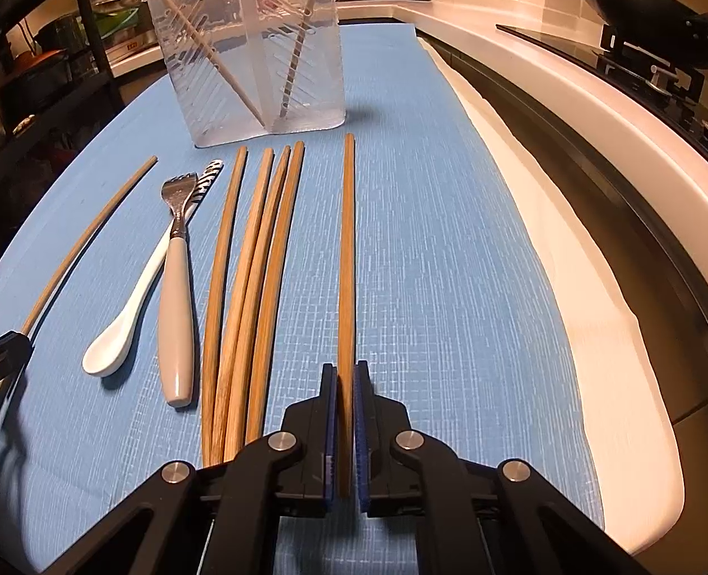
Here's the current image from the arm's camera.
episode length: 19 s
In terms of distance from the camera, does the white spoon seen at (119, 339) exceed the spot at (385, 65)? no
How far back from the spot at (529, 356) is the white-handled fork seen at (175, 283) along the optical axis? 24 millimetres
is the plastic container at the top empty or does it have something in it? It has a couple of thin sticks in it.
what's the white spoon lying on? the blue table covering
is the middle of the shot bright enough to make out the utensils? Yes, the table area is well lit and the utensils are easy to see.
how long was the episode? 19 s
